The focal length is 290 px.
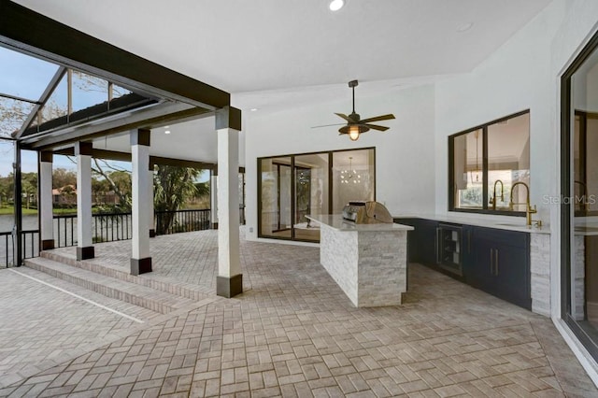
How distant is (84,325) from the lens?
11.9 feet

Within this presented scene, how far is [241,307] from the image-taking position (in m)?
3.31

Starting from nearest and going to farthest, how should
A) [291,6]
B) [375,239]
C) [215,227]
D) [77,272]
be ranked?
[291,6]
[375,239]
[77,272]
[215,227]

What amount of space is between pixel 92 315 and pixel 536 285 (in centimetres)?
549

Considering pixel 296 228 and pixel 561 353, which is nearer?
pixel 561 353

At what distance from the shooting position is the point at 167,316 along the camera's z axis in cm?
310

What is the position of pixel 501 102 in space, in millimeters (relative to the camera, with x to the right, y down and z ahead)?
(2968, -1419, 4207)

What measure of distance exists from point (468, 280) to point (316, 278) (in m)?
2.17

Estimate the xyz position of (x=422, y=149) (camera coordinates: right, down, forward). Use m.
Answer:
(2.53, -1.00, 5.87)

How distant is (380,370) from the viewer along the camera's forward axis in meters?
2.11

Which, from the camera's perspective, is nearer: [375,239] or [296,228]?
[375,239]

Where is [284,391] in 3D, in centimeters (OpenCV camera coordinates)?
(-9, 127, 188)

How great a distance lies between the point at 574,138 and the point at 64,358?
192 inches

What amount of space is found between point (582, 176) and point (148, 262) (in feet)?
18.9

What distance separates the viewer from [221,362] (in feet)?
7.29

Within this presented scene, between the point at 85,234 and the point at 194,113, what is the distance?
4046 millimetres

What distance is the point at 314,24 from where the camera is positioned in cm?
279

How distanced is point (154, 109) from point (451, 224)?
468 cm

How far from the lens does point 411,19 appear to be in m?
2.99

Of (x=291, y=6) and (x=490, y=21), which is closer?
(x=291, y=6)

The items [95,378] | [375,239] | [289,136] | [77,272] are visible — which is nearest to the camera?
[95,378]

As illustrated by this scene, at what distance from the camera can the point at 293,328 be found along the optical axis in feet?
9.13

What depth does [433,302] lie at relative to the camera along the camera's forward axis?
3.46 meters
